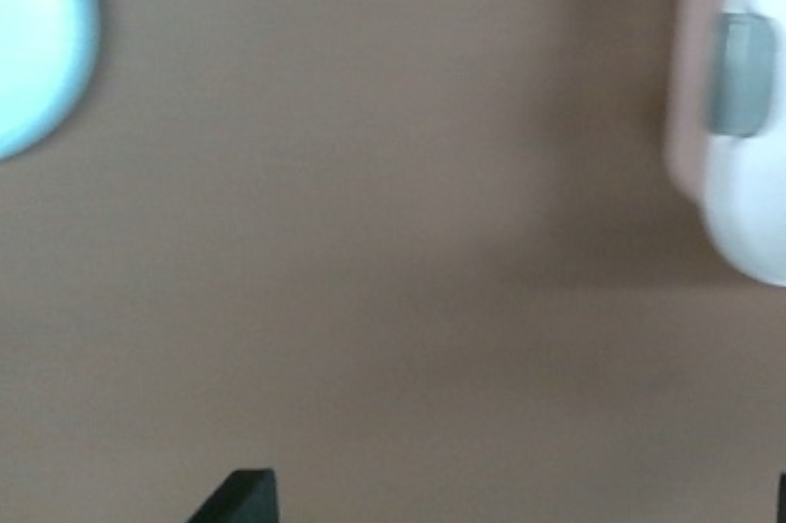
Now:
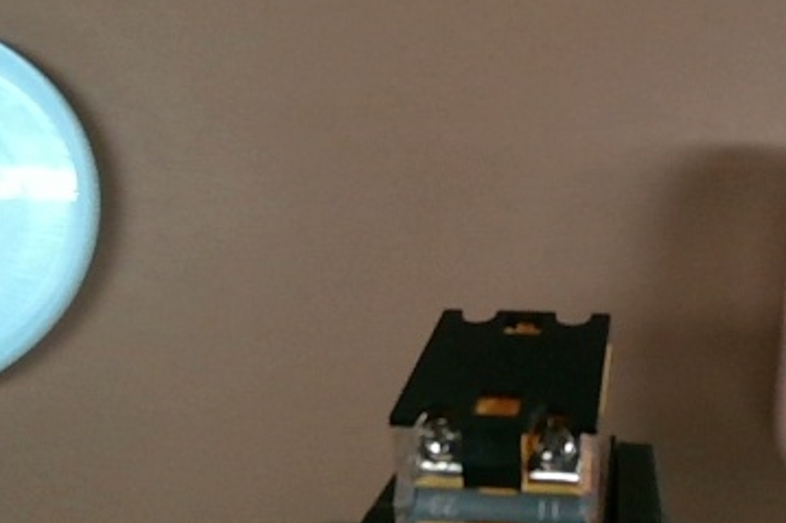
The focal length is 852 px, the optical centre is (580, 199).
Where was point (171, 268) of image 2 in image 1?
[157, 48]
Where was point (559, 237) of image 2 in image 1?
[481, 7]
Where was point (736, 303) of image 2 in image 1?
[636, 57]
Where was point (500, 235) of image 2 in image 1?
[430, 8]
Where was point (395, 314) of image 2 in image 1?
[347, 78]
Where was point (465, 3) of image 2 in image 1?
out of view
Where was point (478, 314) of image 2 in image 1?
[417, 75]
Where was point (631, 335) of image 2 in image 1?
[547, 88]
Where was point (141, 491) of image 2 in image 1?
[162, 225]
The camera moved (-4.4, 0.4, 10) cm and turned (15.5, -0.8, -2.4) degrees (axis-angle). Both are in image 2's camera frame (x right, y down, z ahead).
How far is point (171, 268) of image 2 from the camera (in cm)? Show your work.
In image 1: (157, 48)
Lens distortion: small
Corrected for the turn = (157, 48) rotated by (-15.5, 0.8, 2.4) degrees = (179, 263)
Disparity in x = 179 - 171 = 8 px, too small to triangulate
Depth by eye ≈ 43.1 cm
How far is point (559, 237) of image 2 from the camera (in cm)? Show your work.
In image 1: (481, 7)
Lens distortion: small
Corrected for the turn = (481, 7) rotated by (-15.5, 0.8, 2.4) degrees = (498, 237)
Disparity in x = 498 - 559 = -61 px
Pixels from centre = 498 - 580 = -82 px
Depth = (focal length * move right - pixels from centre * move ahead) / disparity = (852 * (-4.4) - (-82) * 10) / (-61) = (-3748.8 - (-820)) / (-61) = -2928.8 / (-61) = 48.0 cm
